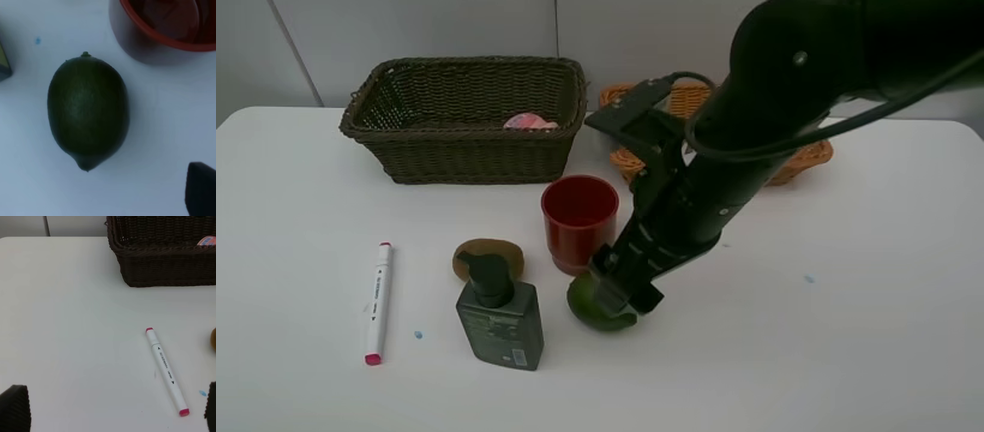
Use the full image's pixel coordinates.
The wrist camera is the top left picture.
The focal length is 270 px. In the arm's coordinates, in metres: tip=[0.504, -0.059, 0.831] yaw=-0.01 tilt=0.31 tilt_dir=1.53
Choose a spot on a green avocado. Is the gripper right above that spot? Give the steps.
Green avocado: pixel (87, 110)
Where the gripper would land: (79, 149)
Error right in the image ≈ 0.005 m
Error up in the image ≈ 0.025 m
Image right, in the arm's axes = (cos(yaw), sin(yaw)) = (cos(-0.01), sin(-0.01)) = (1.000, -0.010)
Image up, in the arm's axes = (-sin(yaw), cos(yaw)) = (0.010, 1.000)
Move = error right × image right + error up × image up = 0.005 × (1.000, -0.010) + 0.025 × (0.010, 1.000) = (0.005, 0.025) m
Goal = tip + move = (0.504, -0.059) + (0.005, 0.025) = (0.509, -0.034) m
Distance to move = √(0.005² + 0.025²) = 0.025 m
Lined up (within 0.02 m)? 0.025 ≥ 0.02, so no
